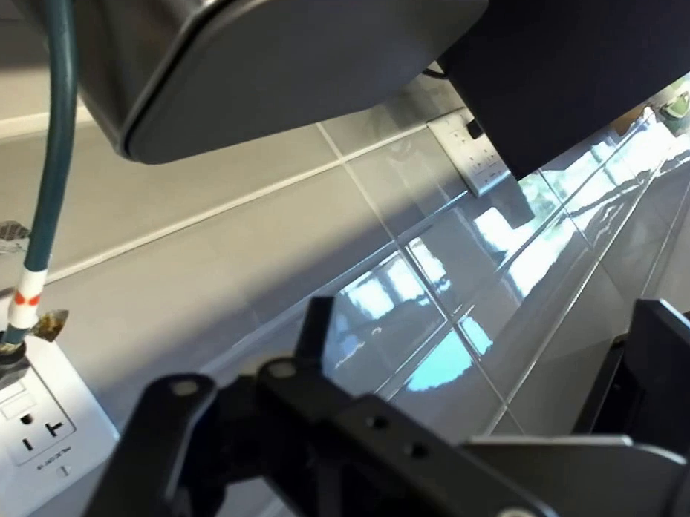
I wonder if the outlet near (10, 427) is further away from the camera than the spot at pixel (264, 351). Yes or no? no
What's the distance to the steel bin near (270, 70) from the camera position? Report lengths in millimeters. 241 mm
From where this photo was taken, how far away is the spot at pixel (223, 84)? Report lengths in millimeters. 225 mm
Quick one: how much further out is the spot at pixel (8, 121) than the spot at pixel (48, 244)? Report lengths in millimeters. 154 mm
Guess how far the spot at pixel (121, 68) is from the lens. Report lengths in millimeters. 212 mm
